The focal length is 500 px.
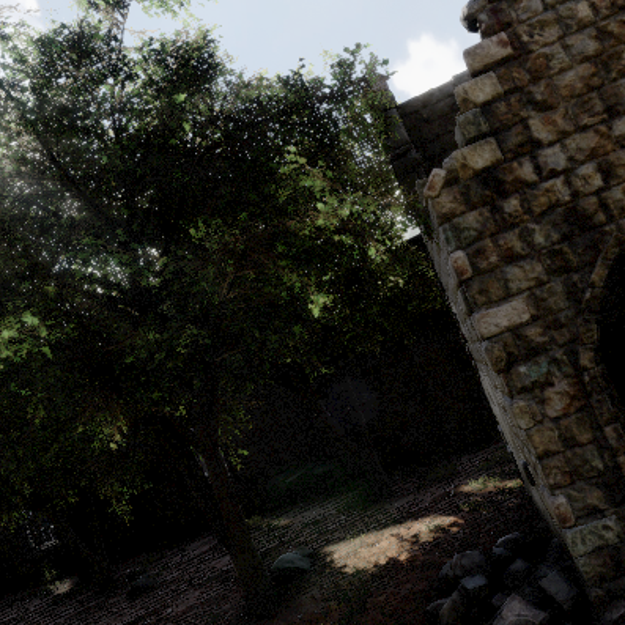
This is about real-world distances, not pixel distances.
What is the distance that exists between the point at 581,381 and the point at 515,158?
9.92 ft

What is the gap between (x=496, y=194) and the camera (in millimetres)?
6464

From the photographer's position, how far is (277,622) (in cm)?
902

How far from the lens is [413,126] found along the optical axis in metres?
12.5

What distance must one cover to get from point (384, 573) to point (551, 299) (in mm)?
6212

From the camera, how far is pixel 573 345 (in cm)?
606

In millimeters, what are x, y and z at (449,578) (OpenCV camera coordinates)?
(2328, 4457, 8056)

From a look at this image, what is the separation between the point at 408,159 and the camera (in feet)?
34.5

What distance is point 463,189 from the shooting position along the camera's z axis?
6585mm

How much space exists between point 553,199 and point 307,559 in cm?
966

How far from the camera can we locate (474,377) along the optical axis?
19.5m

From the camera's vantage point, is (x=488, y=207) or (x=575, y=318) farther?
(x=488, y=207)

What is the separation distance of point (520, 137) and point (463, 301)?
2.27 metres

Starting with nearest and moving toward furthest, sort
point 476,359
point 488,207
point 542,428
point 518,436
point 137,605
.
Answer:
1. point 542,428
2. point 488,207
3. point 518,436
4. point 476,359
5. point 137,605

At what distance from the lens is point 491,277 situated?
252 inches

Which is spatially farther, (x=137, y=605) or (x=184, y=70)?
(x=137, y=605)

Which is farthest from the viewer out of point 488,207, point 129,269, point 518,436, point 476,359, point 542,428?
point 476,359

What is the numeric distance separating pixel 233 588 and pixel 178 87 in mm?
11059

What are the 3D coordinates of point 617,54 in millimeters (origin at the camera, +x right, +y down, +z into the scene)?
(3959, -3319, 6201)

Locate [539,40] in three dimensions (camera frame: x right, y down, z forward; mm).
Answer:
(3024, -3583, 6476)

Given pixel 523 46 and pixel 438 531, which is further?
pixel 438 531

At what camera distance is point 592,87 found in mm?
6252

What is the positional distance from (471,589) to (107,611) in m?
10.9
